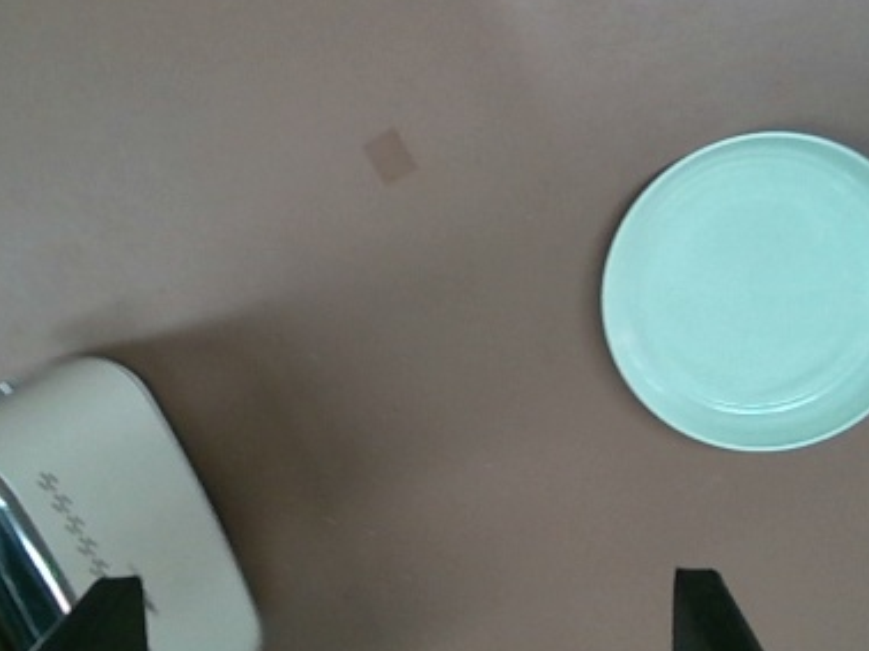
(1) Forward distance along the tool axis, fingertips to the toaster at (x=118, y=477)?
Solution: 33.9 cm
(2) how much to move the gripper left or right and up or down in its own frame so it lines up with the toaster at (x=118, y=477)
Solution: left: 19.4 cm, down: 9.5 cm
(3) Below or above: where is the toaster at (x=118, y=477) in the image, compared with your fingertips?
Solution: above
